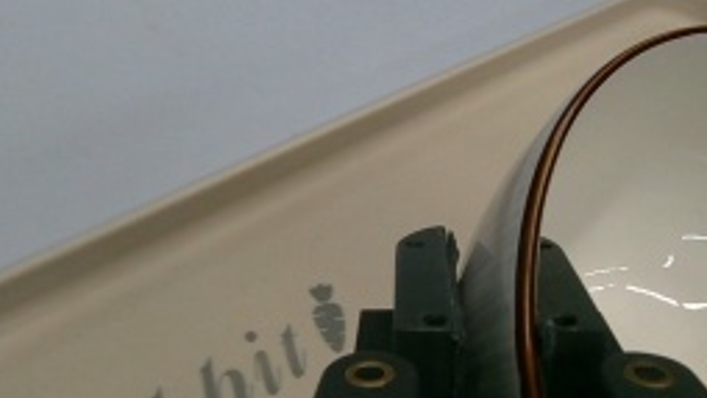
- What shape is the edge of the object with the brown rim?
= Its edge is curved and rounded.
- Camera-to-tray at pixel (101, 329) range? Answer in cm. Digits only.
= 15.3
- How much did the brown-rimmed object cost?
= The photo doesn't show its price, so I can't tell.
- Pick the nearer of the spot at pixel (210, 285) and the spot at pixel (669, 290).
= spot at pixel (669, 290)
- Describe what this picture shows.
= A dark gripper is at the edge of a glossy, pale dish-like object with a brown rim, above a beige tray-like surface printed with grey letters and a small carrot, with a pale bluish surface beyond.
